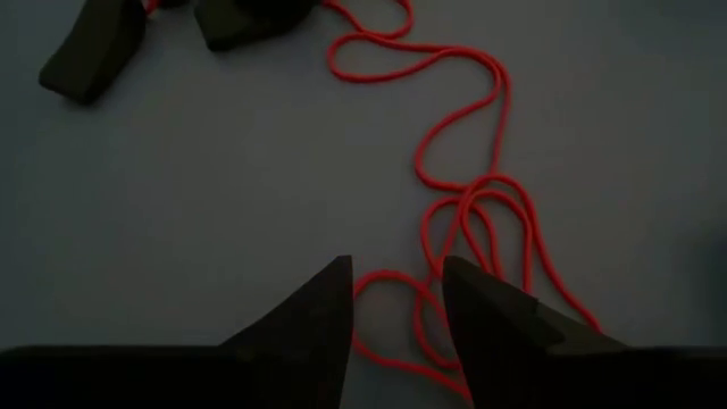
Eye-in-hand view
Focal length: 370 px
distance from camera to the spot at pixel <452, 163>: 153 millimetres
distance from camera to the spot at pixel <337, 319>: 76 millimetres
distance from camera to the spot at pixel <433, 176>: 150 millimetres
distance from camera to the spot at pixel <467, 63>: 176 millimetres
